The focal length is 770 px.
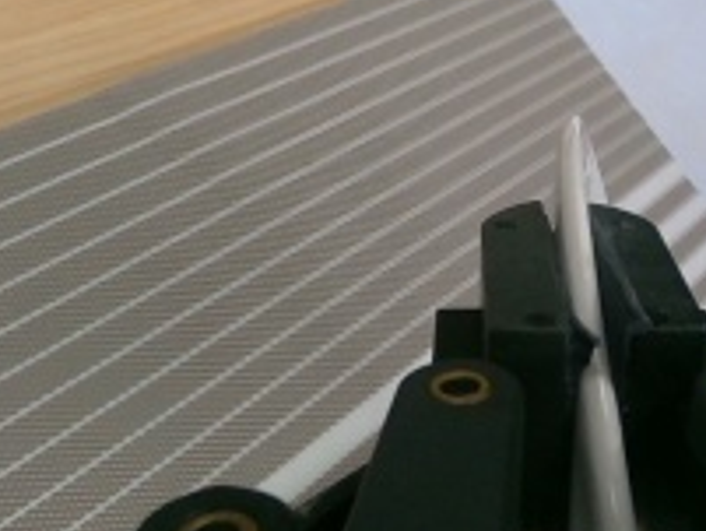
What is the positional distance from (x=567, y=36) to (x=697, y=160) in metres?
0.10

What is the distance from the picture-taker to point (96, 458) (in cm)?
25.7

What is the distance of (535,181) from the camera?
0.36 m

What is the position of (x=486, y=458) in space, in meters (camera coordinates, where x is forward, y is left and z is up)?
(0.064, -0.011, -0.016)

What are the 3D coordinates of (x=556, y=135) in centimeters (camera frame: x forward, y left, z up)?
(37.2, -10.2, 6.5)

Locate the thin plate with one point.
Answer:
(577, 233)

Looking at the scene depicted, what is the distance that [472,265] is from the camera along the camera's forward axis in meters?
0.33

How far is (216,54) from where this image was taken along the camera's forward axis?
328 millimetres

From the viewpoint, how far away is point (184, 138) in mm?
308

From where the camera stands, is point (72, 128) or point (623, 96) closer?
point (72, 128)

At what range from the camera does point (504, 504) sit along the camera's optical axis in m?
0.06

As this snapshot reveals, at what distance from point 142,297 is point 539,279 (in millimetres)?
209

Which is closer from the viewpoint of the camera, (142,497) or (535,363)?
(535,363)

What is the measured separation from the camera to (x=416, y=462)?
2.53 inches

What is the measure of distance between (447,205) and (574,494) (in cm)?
26.1

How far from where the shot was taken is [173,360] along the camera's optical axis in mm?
274

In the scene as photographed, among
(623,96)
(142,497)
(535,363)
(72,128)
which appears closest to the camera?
(535,363)

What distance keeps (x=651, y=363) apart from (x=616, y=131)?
0.34 m
